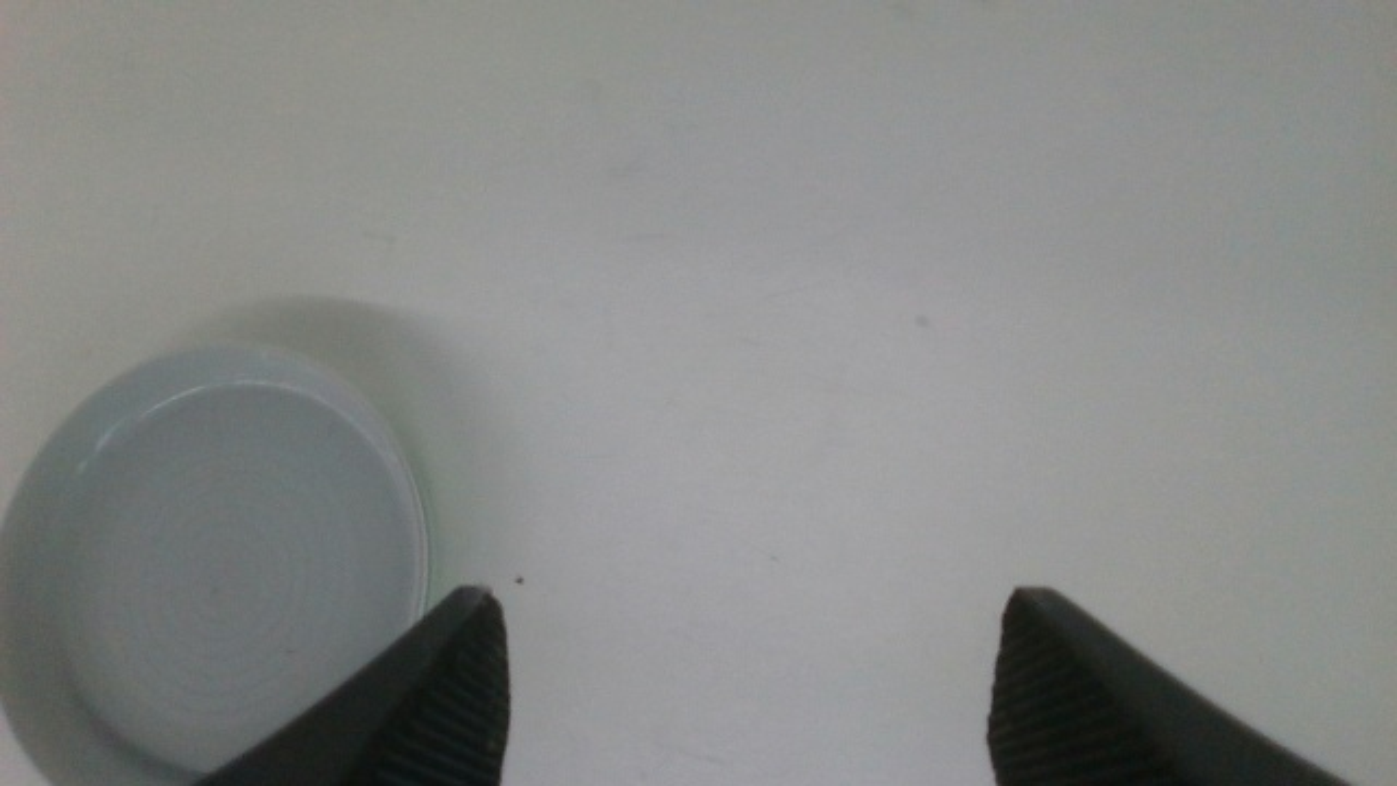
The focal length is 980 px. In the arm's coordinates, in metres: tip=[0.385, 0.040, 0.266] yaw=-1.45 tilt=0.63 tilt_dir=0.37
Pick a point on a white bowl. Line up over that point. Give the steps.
White bowl: pixel (215, 531)
Spot straight below the gripper: (835, 660)
Offset right in the image ≈ -0.246 m
Offset up in the image ≈ 0.048 m
Image right, in the arm's axes = (cos(yaw), sin(yaw)) = (cos(-1.45), sin(-1.45)) = (0.121, -0.993)
Image up, in the arm's axes = (-sin(yaw), cos(yaw)) = (0.993, 0.121)
Move = offset right × image right + offset up × image up = -0.246 × (0.121, -0.993) + 0.048 × (0.993, 0.121) = (0.018, 0.250) m
Target = tip + move = (0.385, 0.040) + (0.018, 0.250) = (0.403, 0.290) m
Distance to move = √(0.018² + 0.250²) = 0.251 m
Lined up before moving (within 0.02 m)? 0.251 ≥ 0.02, so no
